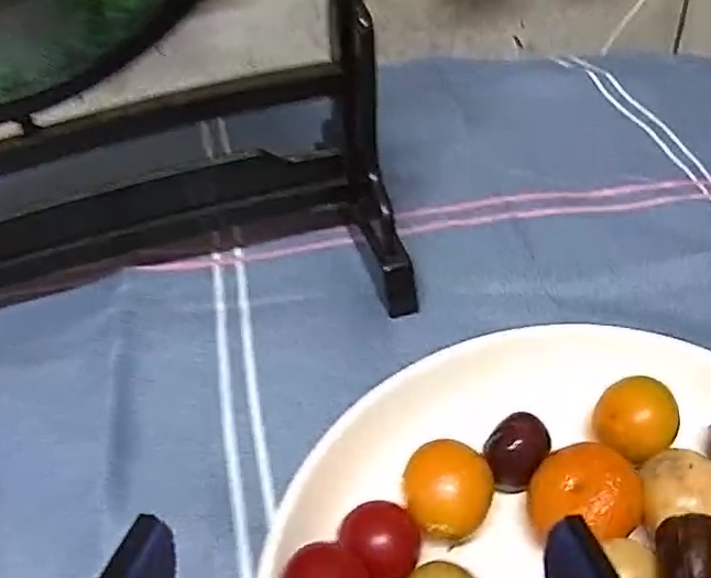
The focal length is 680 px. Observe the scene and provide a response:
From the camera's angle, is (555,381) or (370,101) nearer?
(555,381)

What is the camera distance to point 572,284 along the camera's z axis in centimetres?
35.0

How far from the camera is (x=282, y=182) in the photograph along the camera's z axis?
1.225 feet

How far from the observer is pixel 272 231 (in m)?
0.412

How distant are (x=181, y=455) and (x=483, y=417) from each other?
0.134m

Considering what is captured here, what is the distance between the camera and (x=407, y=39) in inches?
39.80

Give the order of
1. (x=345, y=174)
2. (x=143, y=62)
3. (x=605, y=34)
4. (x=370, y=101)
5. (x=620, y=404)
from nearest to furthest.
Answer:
(x=620, y=404) < (x=370, y=101) < (x=345, y=174) < (x=143, y=62) < (x=605, y=34)

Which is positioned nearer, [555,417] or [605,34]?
[555,417]

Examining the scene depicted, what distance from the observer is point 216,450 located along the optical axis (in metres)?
0.292

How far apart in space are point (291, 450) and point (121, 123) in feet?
0.597

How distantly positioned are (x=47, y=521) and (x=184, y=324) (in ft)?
0.429

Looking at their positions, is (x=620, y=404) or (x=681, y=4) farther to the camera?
(x=681, y=4)

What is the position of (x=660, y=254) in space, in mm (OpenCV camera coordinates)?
(173, -22, 358)

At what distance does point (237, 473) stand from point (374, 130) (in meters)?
0.190

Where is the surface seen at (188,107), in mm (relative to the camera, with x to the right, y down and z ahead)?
(-84, -93, 327)

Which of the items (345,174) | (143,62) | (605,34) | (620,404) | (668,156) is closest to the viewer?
(620,404)

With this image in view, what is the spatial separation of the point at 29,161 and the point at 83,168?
14.9 cm

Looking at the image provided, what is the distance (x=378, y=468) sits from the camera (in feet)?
0.846

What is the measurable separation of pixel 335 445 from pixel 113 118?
0.648 feet

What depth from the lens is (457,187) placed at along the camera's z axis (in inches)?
16.44

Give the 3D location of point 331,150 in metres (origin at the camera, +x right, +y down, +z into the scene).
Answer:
(-0.013, -0.079, 0.379)

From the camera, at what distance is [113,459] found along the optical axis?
0.933 feet

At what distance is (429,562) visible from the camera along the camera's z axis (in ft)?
0.731
